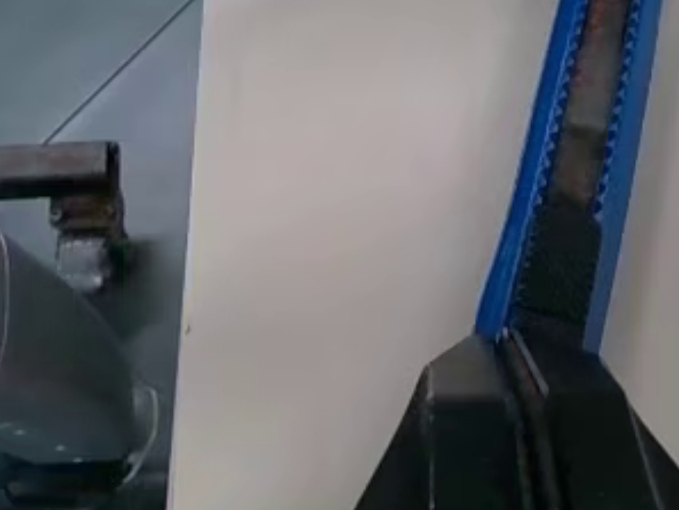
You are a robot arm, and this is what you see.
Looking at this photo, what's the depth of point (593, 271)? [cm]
Approximately 10.2 cm.

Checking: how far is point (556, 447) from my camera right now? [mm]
It's about 67 mm away.

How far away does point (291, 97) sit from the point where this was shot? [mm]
Depth: 134 mm.

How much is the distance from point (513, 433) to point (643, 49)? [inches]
The distance is about 2.8 in.

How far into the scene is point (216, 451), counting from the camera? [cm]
10.9 cm or so.

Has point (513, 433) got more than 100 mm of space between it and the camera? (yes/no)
No

